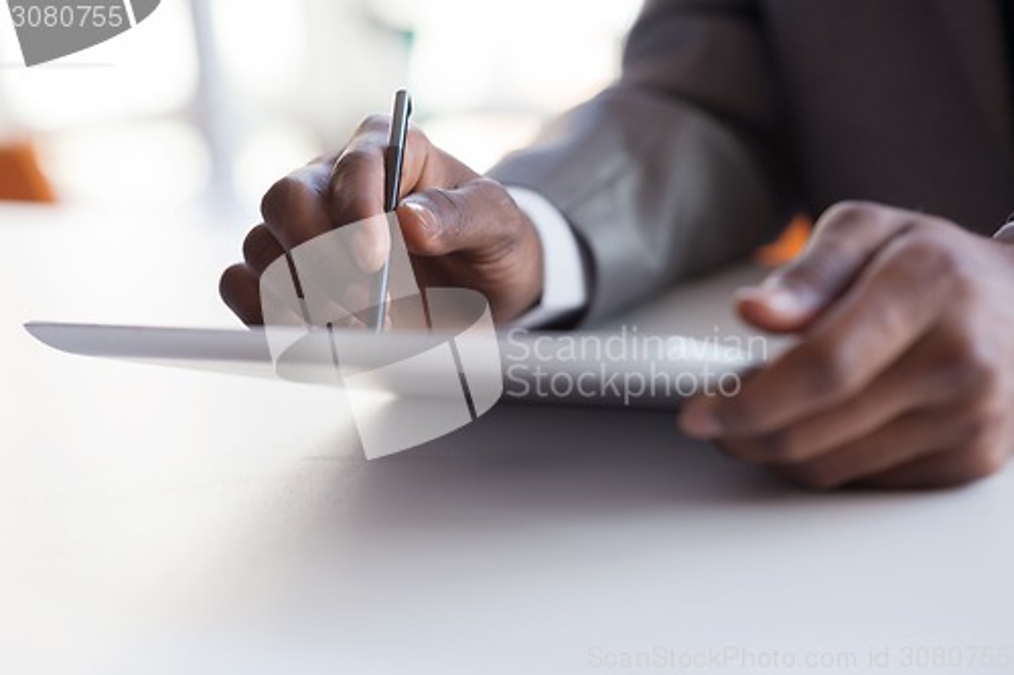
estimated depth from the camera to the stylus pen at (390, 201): 819 millimeters
